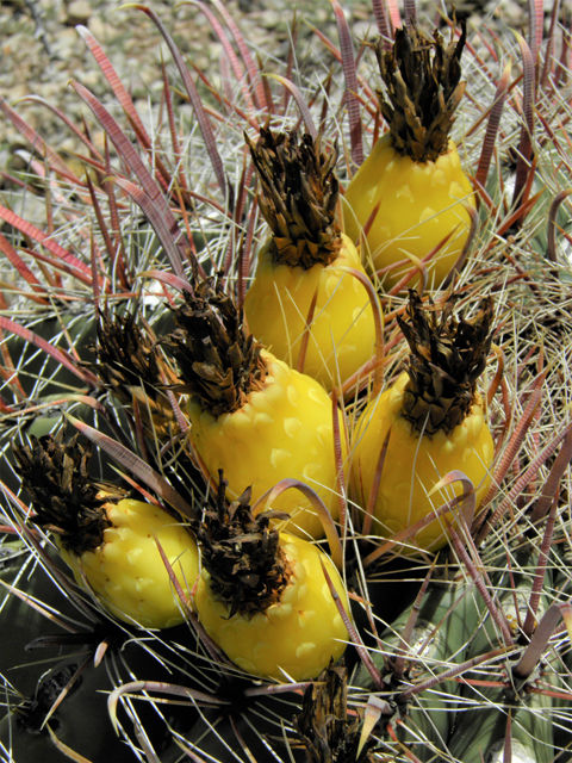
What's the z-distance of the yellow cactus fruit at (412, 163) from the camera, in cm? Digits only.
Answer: 27.9
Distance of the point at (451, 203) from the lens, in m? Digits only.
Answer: 0.286
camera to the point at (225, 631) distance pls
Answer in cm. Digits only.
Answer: 23.3
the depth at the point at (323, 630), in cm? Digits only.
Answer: 23.5
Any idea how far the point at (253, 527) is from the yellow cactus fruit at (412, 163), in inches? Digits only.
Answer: 4.7
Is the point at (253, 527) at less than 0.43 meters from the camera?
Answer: yes
